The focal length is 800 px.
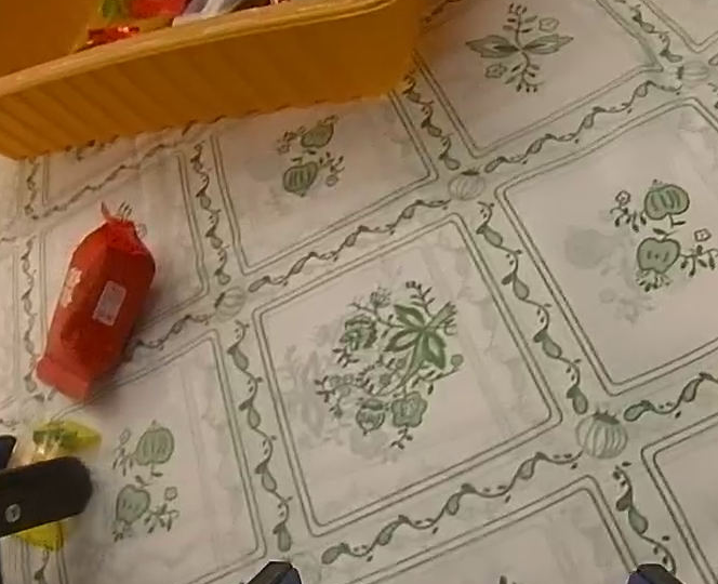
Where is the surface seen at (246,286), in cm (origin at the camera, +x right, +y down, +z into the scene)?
(-3.8, -0.2, 27.4)

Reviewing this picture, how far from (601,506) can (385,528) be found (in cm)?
5.7

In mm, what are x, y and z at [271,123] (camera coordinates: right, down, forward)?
(-35, -67, 319)

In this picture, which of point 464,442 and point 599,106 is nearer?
point 464,442

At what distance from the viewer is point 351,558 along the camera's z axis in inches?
8.02

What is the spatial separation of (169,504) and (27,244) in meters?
0.162

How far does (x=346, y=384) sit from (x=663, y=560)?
104 mm

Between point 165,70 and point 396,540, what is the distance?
0.194 meters

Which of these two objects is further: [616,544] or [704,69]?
[704,69]

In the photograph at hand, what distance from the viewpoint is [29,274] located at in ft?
1.071

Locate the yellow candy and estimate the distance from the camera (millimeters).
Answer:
(62, 438), 262 millimeters

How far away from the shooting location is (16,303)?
320 mm

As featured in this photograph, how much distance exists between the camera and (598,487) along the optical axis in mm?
189

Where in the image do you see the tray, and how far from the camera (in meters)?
(208, 81), 0.302 meters

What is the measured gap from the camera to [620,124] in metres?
0.251

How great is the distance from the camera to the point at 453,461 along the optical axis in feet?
0.688

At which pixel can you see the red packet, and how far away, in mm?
(96, 309), 264 mm

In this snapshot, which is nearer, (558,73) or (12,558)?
(12,558)

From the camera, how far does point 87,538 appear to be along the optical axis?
240 millimetres

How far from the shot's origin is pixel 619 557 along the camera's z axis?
177 mm
